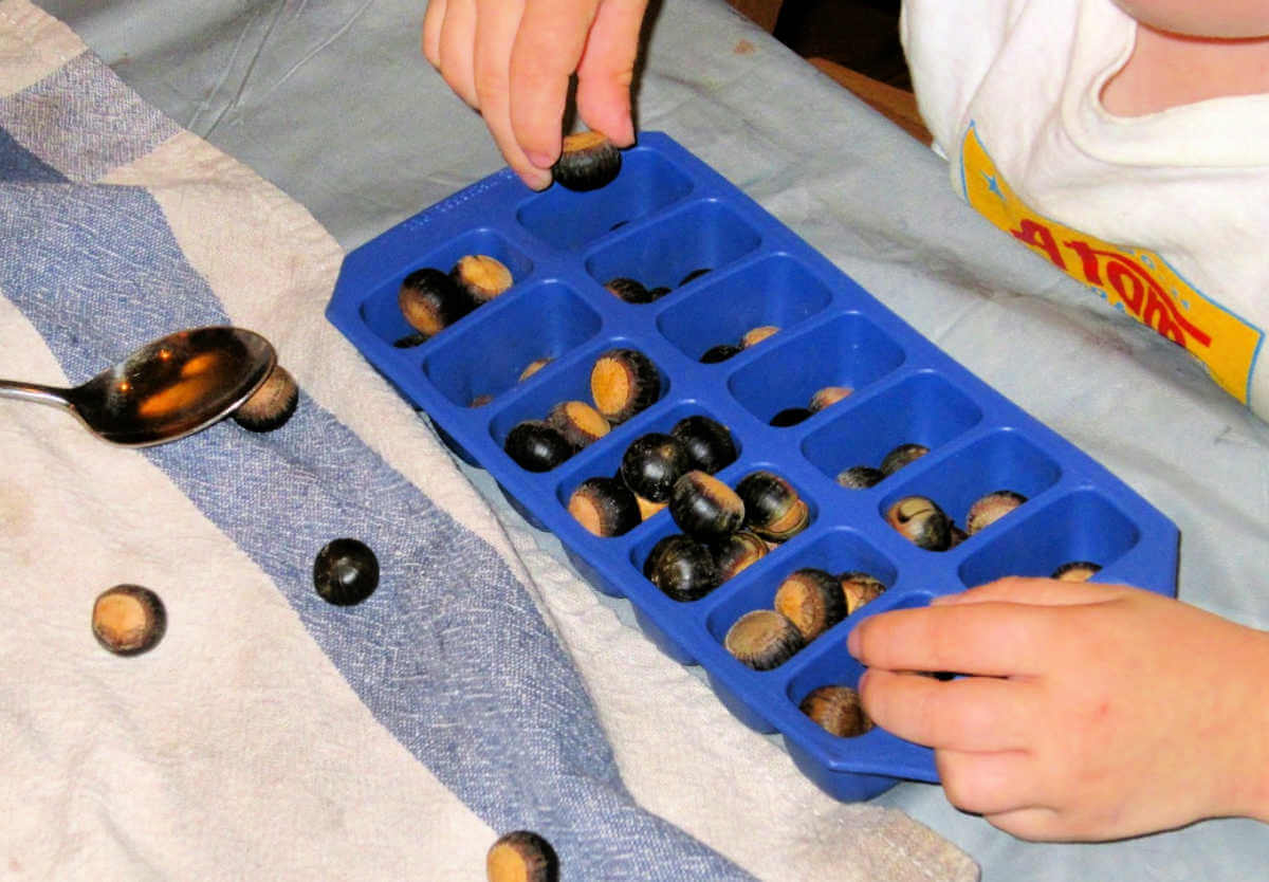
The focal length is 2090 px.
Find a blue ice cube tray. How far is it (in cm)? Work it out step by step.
Location: (745, 399)
Endpoints: (396, 227), (1170, 589)
Apparent size = √((1170 − 396)² + (589 − 227)²) = 854 px
Actual size ≈ 26.0 cm
Distance = focal length × actual size / apparent size = 2090 × 26.0 / 854 = 63.6 cm
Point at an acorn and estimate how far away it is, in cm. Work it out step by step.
Location: (811, 601)
Endpoints: (786, 576), (835, 623)
Apparent size = √((835 − 786)² + (623 − 576)²) = 68 px
Actual size ≈ 1.9 cm
Distance = focal length × actual size / apparent size = 2090 × 1.9 / 68 = 58.4 cm
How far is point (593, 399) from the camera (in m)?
0.65
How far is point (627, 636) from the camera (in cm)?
59.9
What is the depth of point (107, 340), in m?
0.67
